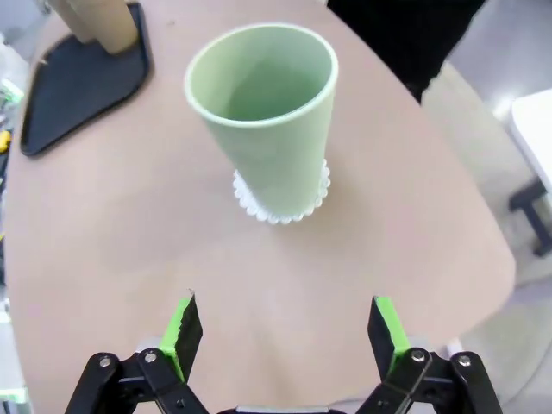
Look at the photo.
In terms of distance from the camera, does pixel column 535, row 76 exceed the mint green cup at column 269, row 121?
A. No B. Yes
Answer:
B
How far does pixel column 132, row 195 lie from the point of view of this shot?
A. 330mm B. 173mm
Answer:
A
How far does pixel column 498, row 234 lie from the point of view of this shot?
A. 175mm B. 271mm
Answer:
B
